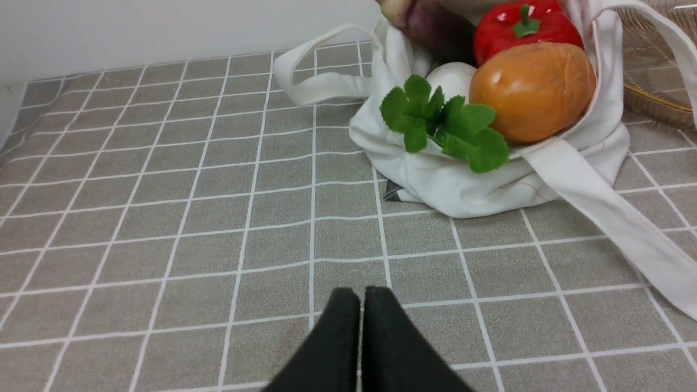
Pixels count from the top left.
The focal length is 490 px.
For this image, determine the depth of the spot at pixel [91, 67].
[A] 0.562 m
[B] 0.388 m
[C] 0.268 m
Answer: [A]
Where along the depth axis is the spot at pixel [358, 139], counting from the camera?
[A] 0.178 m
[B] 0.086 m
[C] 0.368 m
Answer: [C]
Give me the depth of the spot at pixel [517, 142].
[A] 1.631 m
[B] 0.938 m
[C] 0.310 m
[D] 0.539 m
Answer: [C]
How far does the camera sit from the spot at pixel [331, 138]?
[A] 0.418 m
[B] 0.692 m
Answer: [A]
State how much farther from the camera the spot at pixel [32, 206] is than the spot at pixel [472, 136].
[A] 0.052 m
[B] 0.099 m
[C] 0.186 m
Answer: [B]
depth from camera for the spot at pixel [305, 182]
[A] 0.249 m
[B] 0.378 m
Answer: [B]
